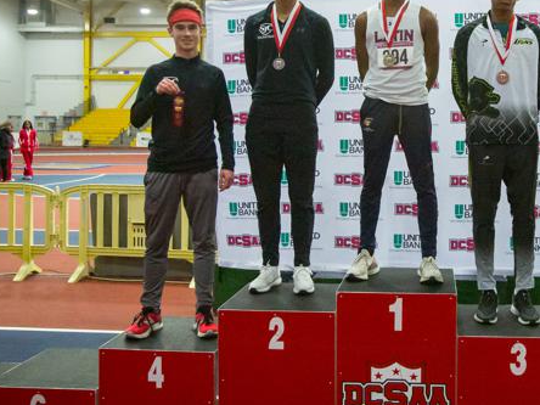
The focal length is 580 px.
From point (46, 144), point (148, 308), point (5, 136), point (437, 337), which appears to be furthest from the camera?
point (46, 144)

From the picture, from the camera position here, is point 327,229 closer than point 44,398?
No

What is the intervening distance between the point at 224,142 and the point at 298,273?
0.95 metres

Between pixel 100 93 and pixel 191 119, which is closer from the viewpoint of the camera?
pixel 191 119

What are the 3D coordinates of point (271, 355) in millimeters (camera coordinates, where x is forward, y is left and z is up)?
(3529, -46, -858)

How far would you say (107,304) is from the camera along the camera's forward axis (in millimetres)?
6923

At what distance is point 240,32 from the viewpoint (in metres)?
5.52

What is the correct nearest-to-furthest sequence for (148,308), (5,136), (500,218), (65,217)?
1. (148,308)
2. (500,218)
3. (65,217)
4. (5,136)

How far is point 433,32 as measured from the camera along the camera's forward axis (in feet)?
11.1

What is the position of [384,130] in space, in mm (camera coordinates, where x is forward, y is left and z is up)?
(3428, -695, 432)

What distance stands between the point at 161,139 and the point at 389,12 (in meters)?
1.61

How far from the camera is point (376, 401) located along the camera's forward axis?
11.3 ft

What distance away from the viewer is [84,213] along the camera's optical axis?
26.0 feet

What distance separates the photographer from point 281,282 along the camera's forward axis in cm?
415

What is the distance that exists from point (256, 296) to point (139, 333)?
0.72m

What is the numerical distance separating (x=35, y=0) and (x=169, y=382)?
32.1 meters

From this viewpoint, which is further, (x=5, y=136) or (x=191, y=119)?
(x=5, y=136)

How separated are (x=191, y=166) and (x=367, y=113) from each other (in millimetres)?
1129

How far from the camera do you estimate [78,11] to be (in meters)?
31.9

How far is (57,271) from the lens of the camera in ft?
27.8

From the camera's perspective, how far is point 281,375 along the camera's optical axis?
3.54 metres

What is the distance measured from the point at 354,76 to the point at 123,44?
29.4m

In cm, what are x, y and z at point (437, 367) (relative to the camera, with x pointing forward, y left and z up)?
(328, -95, -93)
